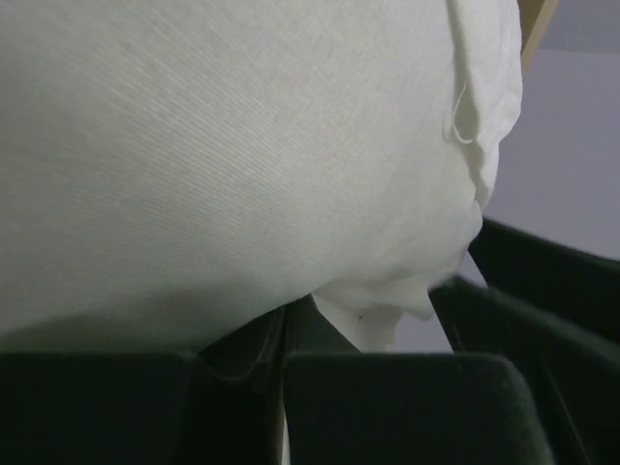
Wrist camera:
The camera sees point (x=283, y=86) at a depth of 7.2cm.
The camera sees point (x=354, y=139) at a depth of 8.8cm.
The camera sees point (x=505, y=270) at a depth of 20.6cm.
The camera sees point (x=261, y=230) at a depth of 7.8cm.
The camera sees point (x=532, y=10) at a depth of 21.7cm.
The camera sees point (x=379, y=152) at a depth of 9.6cm.
